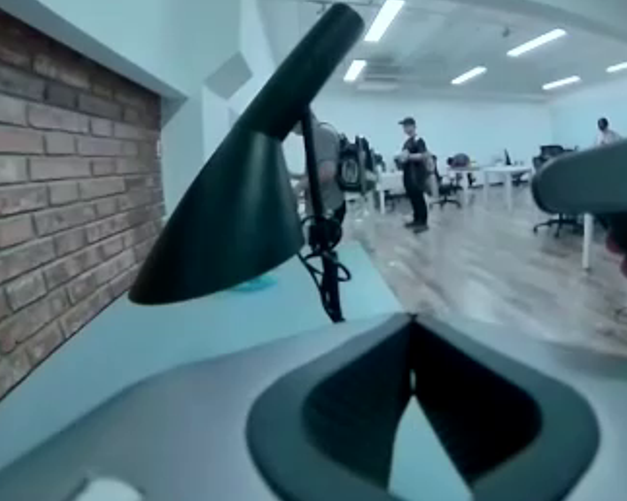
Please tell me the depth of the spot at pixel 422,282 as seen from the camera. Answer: Looks like 2.423 m.
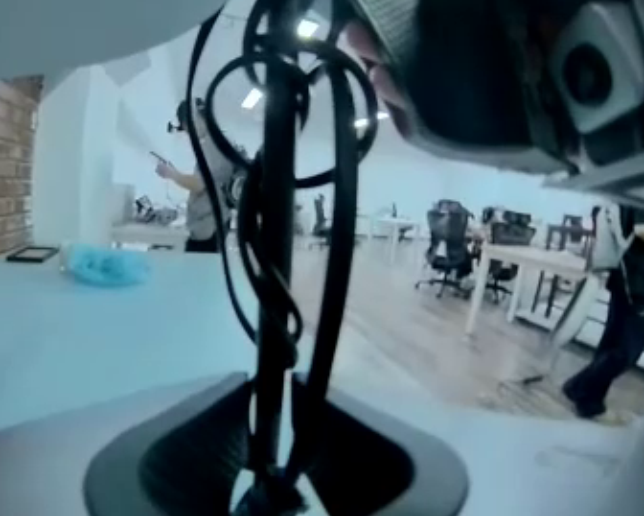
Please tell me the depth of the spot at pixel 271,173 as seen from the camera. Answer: Looks like 0.089 m.
